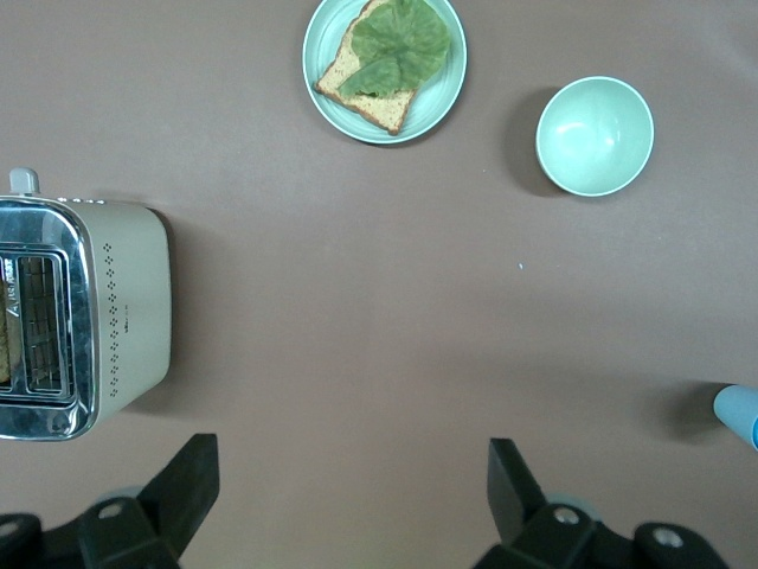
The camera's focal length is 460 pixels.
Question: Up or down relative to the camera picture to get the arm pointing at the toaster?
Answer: Up.

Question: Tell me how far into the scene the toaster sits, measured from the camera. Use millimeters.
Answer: 445 millimeters.

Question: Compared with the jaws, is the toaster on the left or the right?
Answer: Left.

